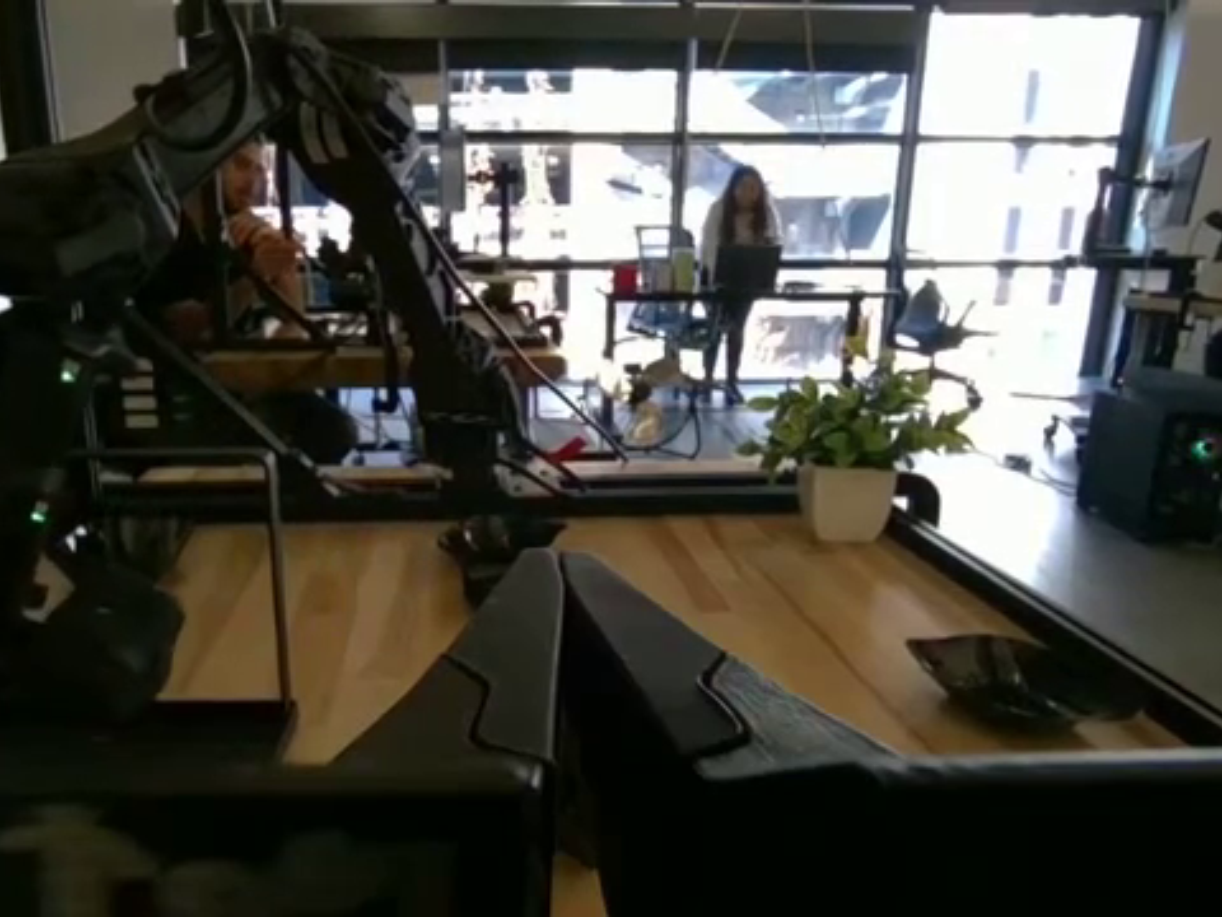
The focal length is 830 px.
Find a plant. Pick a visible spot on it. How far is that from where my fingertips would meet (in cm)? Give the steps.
Where the fingertips would meet: pixel (577, 596), depth ≈ 10.9 cm
Plant: pixel (864, 424), depth ≈ 66.7 cm
Ahead = object depth - fingertip depth = 66.7 - 10.9 = 55.8 cm
Right of the fingertips ≈ 28.6 cm
Down from the fingertips ≈ -4.3 cm
Straight-line distance = √(ahead² + right² + down²) = √(55.8² + 28.6² + (-4.3)²) = 62.8 cm
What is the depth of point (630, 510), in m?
0.780
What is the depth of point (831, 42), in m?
4.238
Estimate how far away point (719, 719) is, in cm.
6.4
